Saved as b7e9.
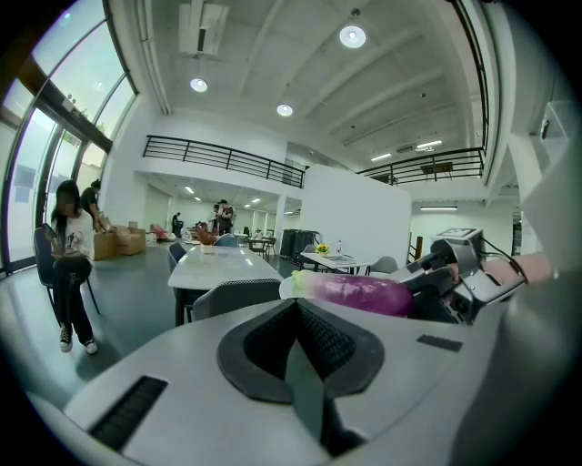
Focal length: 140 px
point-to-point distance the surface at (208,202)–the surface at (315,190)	21 feet
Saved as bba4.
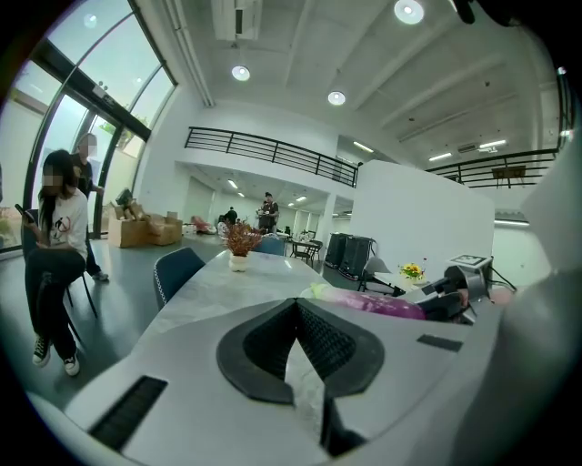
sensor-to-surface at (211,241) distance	16 feet
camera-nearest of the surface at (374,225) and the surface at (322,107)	the surface at (374,225)
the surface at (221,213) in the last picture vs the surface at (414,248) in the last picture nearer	the surface at (414,248) in the last picture
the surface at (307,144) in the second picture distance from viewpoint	14 feet
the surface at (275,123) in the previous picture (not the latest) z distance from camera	16 feet
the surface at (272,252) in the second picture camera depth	5 feet
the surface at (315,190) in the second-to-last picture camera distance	16 feet
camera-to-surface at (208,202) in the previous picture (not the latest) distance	24 feet
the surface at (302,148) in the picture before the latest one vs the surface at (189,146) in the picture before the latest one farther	the surface at (302,148) in the picture before the latest one
